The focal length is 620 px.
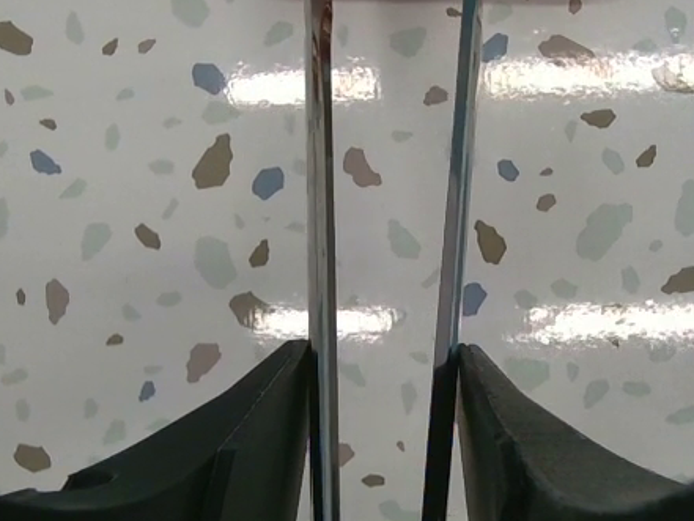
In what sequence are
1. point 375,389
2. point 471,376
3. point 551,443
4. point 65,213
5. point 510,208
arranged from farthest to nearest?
point 65,213
point 375,389
point 510,208
point 471,376
point 551,443

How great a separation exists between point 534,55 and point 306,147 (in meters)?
0.102

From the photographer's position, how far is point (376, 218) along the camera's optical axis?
262 millimetres

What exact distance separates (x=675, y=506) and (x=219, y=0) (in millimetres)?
272

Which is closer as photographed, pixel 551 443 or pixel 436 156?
pixel 551 443

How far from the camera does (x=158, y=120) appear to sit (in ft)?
0.909

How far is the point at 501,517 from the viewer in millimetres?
76

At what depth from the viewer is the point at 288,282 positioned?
27.4 cm

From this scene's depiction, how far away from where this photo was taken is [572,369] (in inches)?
9.93

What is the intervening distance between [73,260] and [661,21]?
10.78 inches

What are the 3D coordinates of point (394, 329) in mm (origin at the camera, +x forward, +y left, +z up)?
(267, -21, -30)

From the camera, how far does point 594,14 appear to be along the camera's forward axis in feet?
0.764

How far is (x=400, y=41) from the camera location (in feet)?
0.822

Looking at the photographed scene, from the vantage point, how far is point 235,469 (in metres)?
0.084

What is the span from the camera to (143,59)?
0.902 feet

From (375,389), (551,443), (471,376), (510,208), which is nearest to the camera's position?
(551,443)

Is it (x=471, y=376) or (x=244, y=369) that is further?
(x=244, y=369)

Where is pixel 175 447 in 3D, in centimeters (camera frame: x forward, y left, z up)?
(8.7, 2.3, -2.6)

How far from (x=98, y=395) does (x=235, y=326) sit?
7.7 cm

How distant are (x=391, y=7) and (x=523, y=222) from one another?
0.104 meters

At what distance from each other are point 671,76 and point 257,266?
190 mm

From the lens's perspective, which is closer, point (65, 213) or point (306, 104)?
point (306, 104)

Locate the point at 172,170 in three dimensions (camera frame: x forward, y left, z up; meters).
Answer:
(0.279, 0.076, 0.039)
